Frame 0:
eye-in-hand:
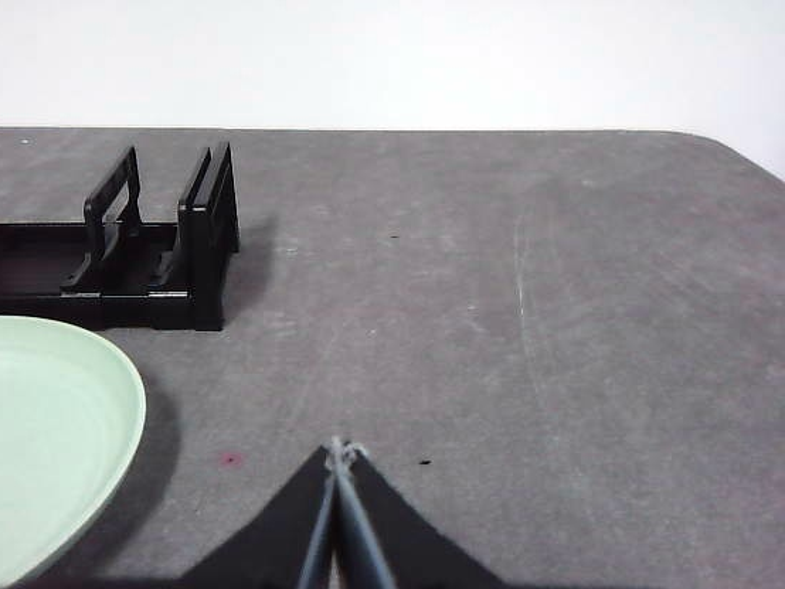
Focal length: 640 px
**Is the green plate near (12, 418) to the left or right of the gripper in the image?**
left

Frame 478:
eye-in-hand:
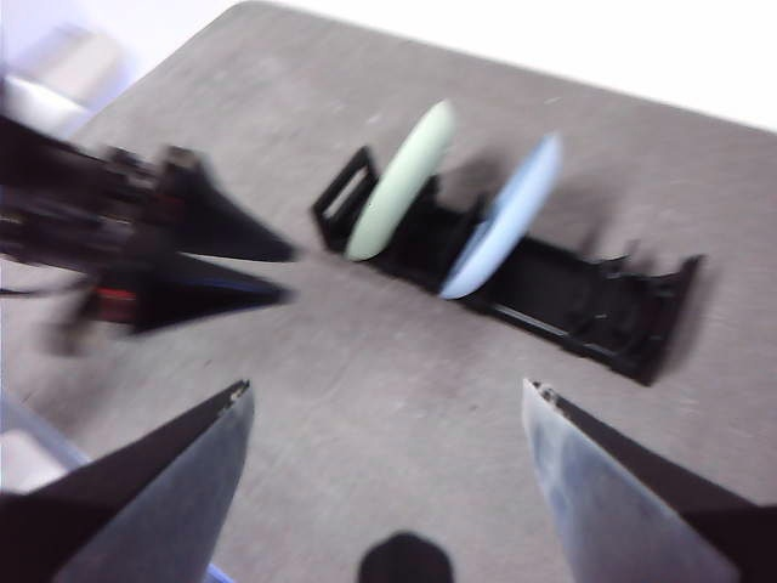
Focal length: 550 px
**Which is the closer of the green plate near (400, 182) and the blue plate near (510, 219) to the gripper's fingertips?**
the blue plate

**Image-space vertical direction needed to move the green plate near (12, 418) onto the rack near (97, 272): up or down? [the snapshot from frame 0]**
up

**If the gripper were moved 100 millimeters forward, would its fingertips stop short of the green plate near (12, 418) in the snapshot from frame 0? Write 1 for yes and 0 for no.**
1

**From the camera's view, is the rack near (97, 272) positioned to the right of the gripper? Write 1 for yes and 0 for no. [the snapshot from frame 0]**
0

